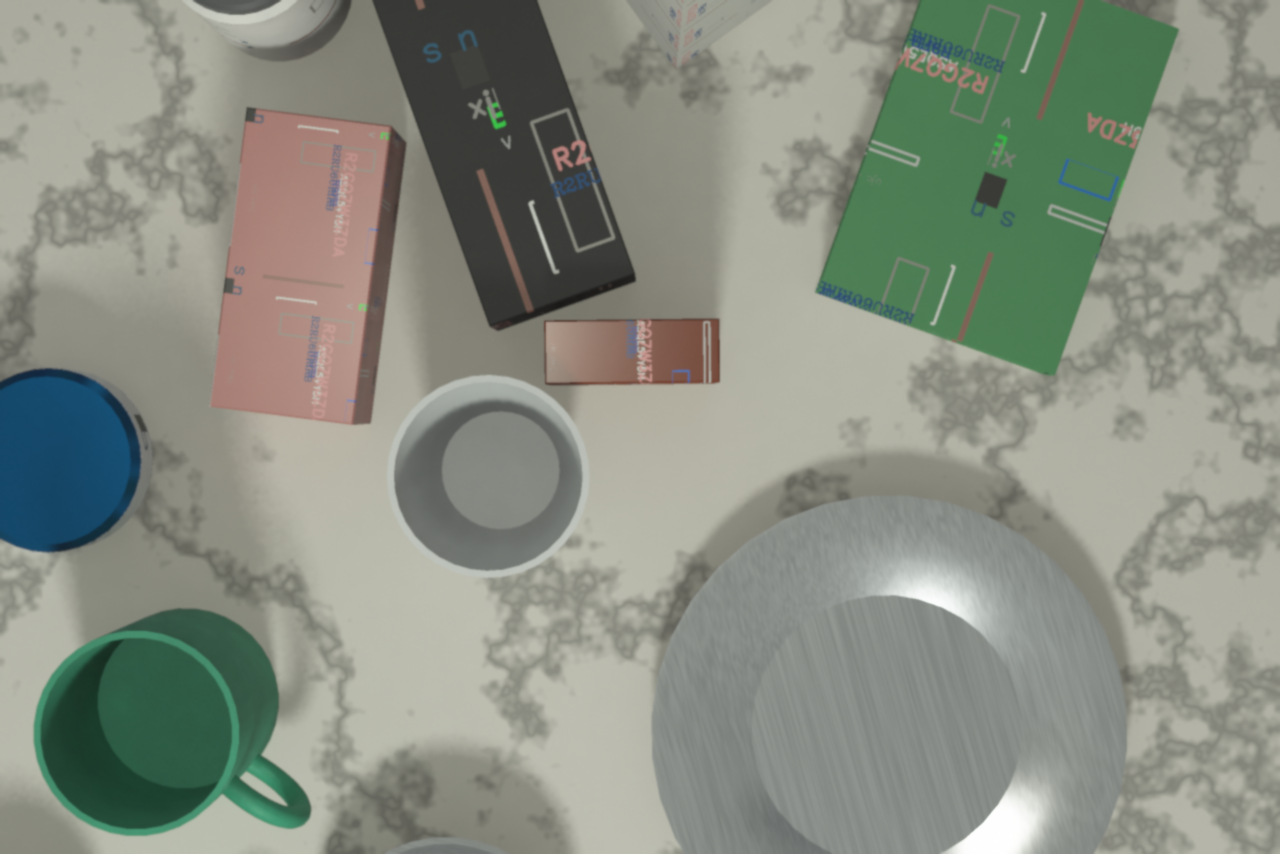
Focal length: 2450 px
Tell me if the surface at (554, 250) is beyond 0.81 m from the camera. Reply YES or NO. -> YES
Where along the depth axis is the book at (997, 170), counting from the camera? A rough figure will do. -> 1.13 m
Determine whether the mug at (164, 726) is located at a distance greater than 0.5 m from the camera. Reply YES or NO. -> YES
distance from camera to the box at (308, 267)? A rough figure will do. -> 1.08 m
